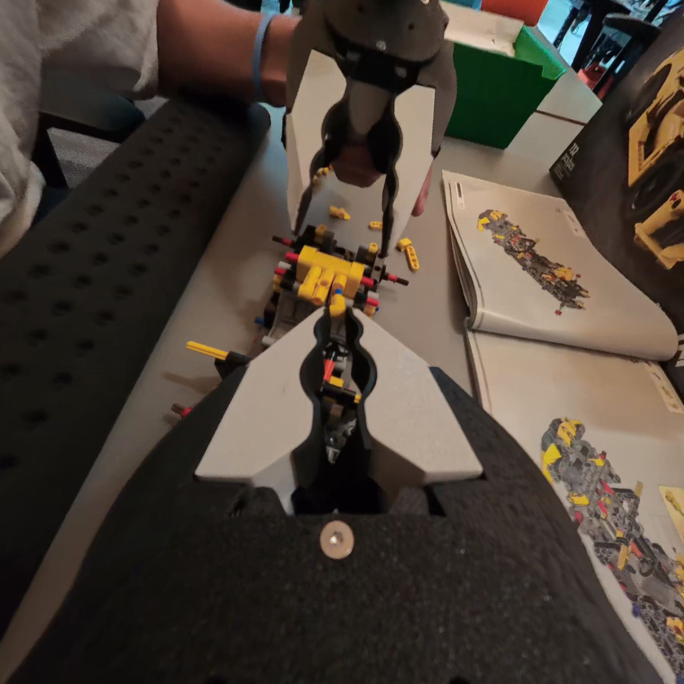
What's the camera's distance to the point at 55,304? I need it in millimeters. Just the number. 174
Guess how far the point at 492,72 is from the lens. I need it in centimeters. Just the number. 38
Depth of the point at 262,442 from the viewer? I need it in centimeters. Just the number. 7
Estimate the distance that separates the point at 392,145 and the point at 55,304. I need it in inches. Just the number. 9
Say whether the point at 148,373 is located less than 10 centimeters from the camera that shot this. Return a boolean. False
